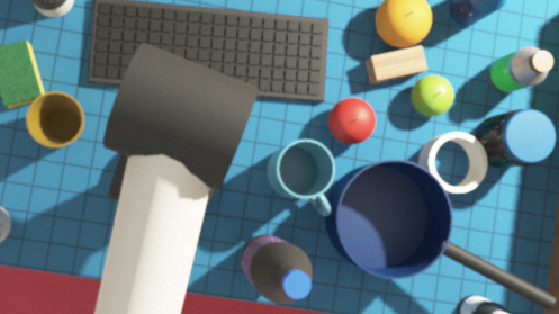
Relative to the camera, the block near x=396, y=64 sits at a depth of one hundred seven centimetres.
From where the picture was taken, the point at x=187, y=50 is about one hundred five centimetres away.
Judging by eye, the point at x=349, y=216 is one hundred eight centimetres from the camera.
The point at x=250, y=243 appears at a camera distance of one hundred two centimetres.
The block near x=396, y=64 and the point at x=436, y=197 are twenty-one centimetres apart.
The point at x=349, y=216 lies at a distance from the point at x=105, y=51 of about forty-five centimetres.
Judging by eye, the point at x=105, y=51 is one hundred three centimetres from the camera.
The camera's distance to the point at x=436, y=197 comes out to one hundred five centimetres.
